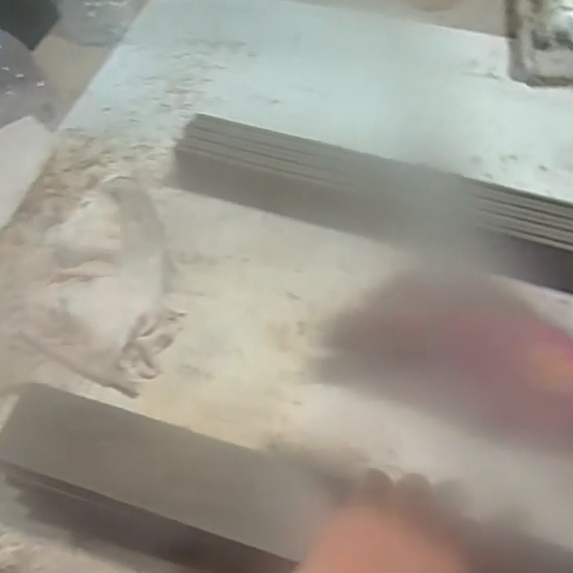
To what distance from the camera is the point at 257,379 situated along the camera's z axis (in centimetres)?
54.1

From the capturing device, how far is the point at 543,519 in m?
0.501

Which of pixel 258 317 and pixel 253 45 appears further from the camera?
pixel 253 45

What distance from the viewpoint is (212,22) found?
0.867m

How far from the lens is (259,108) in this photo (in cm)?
77.1

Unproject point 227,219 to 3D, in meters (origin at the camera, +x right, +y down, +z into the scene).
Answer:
(-0.070, -0.077, 0.653)

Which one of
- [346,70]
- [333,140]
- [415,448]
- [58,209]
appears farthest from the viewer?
[346,70]

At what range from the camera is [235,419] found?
0.518 meters

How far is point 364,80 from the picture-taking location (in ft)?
2.639

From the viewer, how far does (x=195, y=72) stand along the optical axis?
800 millimetres

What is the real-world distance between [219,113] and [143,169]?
0.460 feet

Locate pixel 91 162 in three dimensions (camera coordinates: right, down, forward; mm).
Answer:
(-249, -156, 713)

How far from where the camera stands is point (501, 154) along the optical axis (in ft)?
2.352

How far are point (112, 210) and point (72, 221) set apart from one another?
0.048m

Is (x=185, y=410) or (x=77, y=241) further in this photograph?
(x=77, y=241)

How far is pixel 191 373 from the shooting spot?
0.543 meters

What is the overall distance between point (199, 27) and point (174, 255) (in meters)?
0.429

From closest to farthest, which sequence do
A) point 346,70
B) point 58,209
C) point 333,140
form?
point 58,209 < point 333,140 < point 346,70

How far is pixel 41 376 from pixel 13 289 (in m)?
0.122

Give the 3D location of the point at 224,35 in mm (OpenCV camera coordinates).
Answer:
(-93, -368, 851)

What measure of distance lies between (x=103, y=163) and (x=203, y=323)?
10.77 inches

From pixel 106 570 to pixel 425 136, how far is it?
616 millimetres

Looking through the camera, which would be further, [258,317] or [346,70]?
[346,70]
